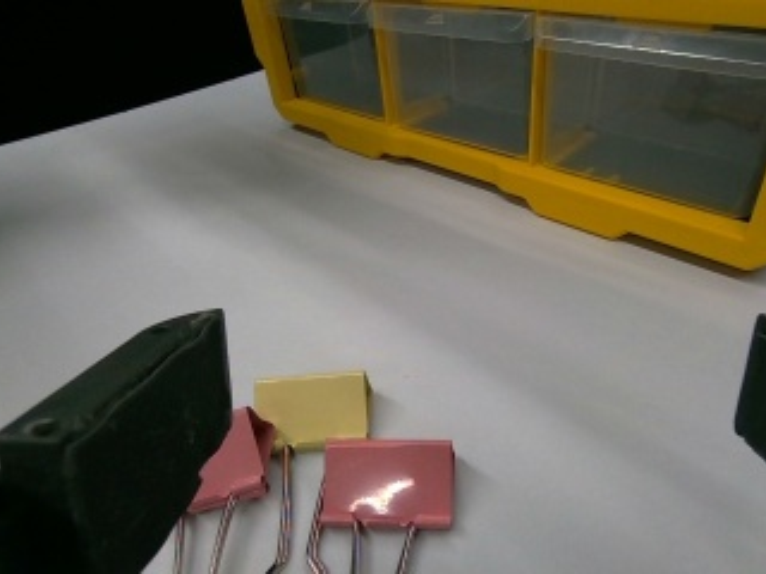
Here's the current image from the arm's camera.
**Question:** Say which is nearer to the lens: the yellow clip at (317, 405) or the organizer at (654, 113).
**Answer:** the yellow clip

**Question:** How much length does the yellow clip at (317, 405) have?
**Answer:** 1.5 in

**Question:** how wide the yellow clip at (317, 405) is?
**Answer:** 1.0 in

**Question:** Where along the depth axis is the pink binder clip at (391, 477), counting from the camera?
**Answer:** 6.5 in

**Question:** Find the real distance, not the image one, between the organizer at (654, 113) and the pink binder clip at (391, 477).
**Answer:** 8.0 in

